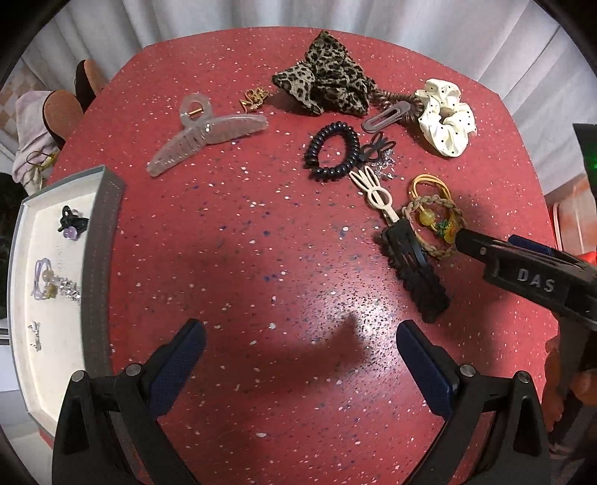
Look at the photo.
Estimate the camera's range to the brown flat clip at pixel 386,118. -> The depth of the brown flat clip at pixel 386,118 is 184 mm.
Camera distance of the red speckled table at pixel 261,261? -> The camera sees the red speckled table at pixel 261,261 at a depth of 157 mm.
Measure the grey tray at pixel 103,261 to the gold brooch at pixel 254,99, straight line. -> The direct distance between the grey tray at pixel 103,261 and the gold brooch at pixel 254,99 works out to 204 mm.
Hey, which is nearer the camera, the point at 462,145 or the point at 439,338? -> Checking the point at 462,145 against the point at 439,338, the one with less depth is the point at 439,338.
